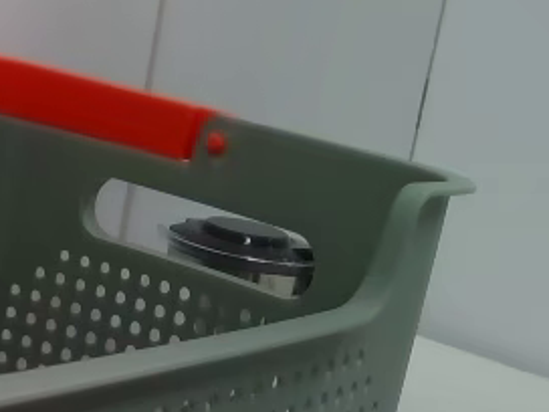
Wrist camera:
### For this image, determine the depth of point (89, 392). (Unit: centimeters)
25.0 centimeters

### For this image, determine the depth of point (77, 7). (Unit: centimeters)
64.2 centimeters

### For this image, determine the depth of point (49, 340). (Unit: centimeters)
52.9 centimeters

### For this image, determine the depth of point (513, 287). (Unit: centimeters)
99.4 centimeters

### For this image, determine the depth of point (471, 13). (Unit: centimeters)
101.0 centimeters

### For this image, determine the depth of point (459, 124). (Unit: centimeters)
101.8 centimeters

